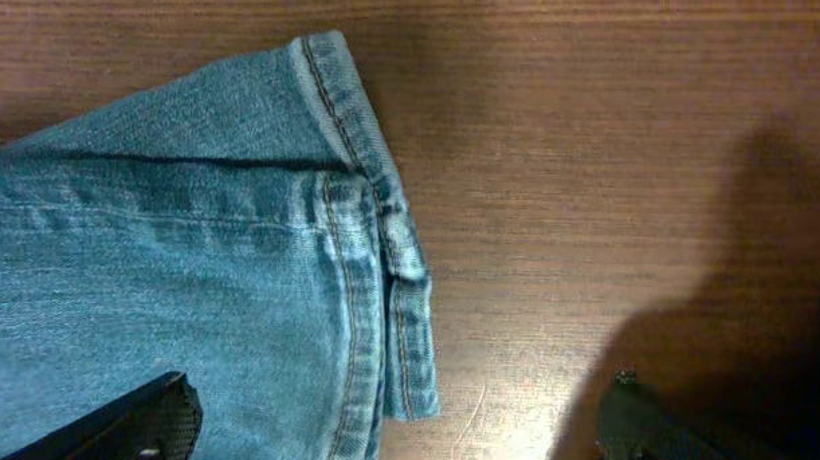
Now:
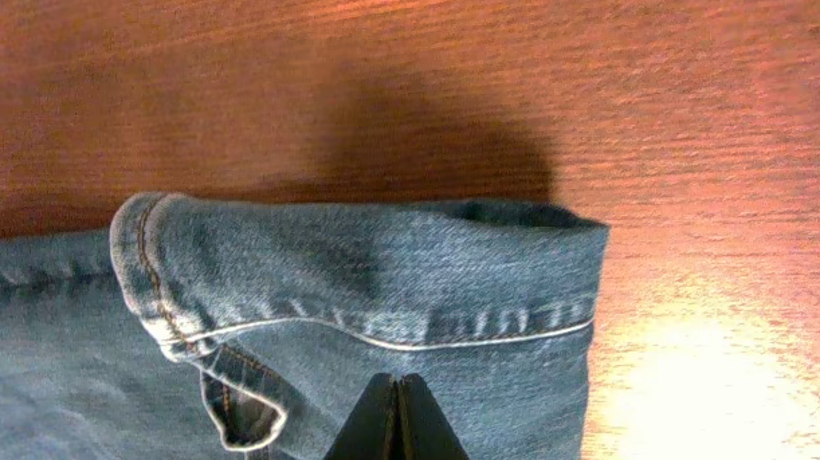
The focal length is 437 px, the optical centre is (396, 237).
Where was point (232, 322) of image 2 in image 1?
out of view
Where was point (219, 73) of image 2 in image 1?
out of view
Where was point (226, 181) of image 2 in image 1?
out of view
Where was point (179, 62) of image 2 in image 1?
out of view
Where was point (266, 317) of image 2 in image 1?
out of view
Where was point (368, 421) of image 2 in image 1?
on the gripper
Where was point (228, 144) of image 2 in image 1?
out of view
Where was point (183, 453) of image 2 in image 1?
out of view
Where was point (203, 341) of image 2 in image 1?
out of view
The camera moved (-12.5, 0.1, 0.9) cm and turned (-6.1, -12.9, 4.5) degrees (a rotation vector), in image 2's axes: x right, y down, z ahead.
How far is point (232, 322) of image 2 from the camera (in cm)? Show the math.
In image 1: out of view, so can't triangulate
Depth by eye ≈ 17.8 cm
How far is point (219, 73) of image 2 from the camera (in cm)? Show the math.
In image 1: out of view, so can't triangulate
Depth by eye ≈ 19.0 cm
